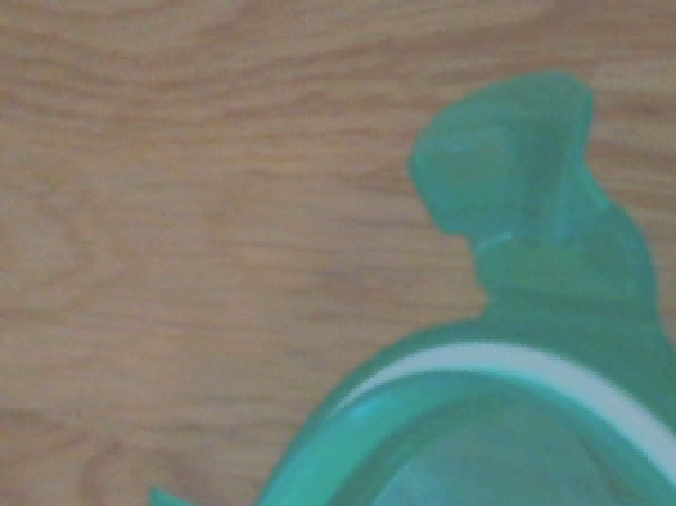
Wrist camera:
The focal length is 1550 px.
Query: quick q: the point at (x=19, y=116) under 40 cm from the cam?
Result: yes
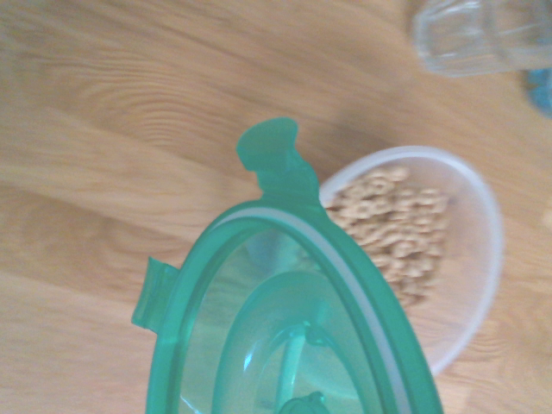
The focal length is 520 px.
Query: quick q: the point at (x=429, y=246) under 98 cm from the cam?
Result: yes
